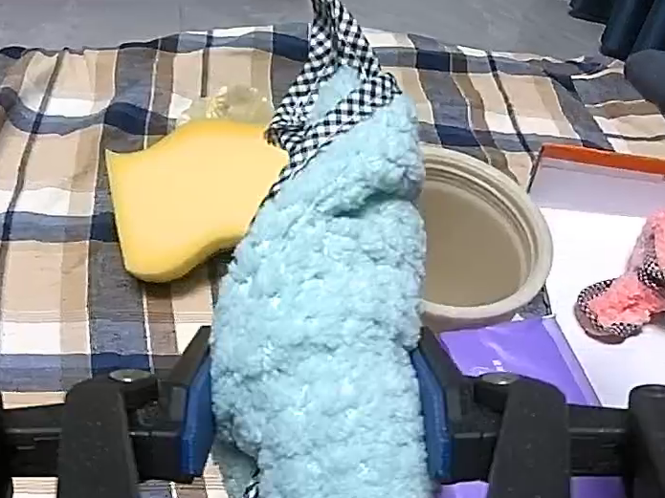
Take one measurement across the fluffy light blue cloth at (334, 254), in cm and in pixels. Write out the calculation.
Physical size ≈ 3.6 cm
Endpoints: (232, 259), (425, 251)
Size in pixels = √((425 - 232)² + (259 - 251)²) = 193 px
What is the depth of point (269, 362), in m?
0.11
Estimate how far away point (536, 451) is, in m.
0.08
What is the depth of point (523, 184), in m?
0.43
